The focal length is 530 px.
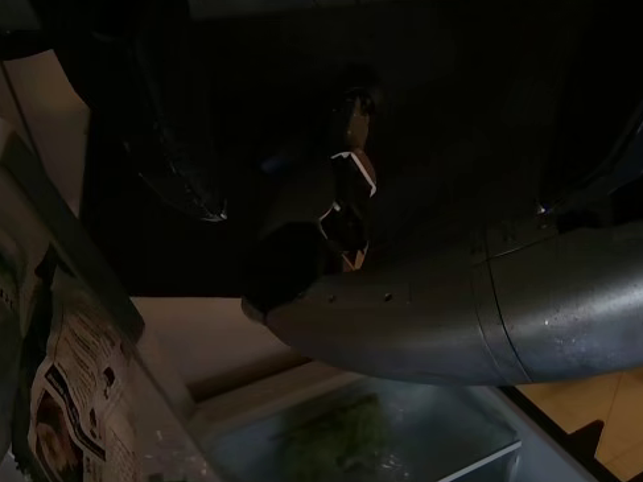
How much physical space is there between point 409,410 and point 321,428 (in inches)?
5.63

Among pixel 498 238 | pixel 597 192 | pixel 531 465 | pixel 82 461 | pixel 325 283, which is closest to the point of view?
pixel 597 192

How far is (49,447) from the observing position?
197 mm

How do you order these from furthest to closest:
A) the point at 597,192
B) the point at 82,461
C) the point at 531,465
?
the point at 531,465 > the point at 82,461 > the point at 597,192

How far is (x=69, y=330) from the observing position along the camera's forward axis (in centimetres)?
25.8

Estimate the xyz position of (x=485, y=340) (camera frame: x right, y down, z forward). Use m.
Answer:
(0.088, 0.053, 0.275)

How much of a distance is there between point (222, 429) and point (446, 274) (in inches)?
21.09

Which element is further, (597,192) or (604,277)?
(604,277)

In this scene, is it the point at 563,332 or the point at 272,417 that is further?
the point at 272,417

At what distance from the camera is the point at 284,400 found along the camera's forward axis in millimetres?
759

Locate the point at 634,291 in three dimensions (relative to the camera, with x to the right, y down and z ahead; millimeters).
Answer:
(143, 23, 233)

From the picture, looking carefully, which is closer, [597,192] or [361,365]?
[597,192]

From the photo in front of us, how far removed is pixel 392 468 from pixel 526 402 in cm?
21.4

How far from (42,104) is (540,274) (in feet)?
1.80

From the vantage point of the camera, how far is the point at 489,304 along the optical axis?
0.890 ft

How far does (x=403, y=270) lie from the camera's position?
1.086 feet

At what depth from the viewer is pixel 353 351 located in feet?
1.14

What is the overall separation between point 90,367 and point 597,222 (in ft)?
0.87

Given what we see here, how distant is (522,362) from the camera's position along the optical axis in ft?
0.89

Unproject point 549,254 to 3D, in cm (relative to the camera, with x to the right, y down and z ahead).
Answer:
(11.5, 0.7, 26.0)

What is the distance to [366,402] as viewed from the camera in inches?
31.53

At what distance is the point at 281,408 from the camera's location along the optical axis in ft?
2.48

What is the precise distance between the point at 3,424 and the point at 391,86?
2.092ft
